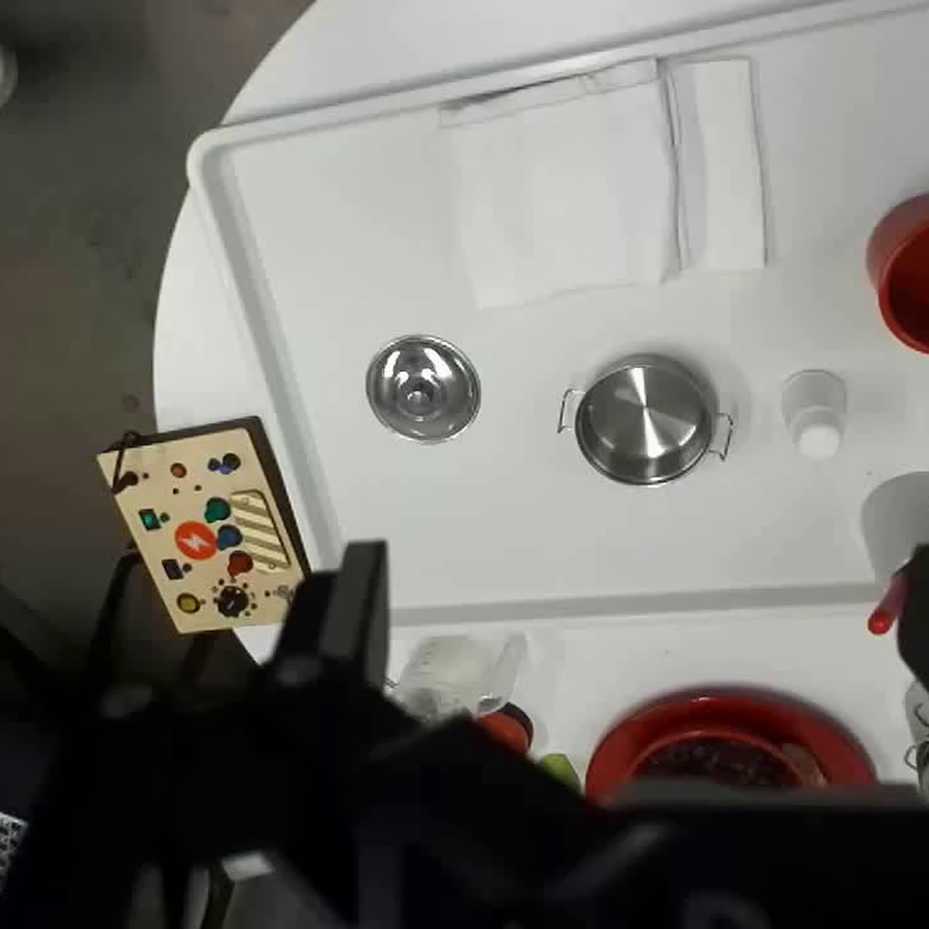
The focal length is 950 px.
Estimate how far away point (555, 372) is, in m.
0.730
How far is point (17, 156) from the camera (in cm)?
150.6
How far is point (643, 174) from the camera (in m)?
0.623
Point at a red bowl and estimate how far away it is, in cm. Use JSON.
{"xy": [711, 733], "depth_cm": 80.6}
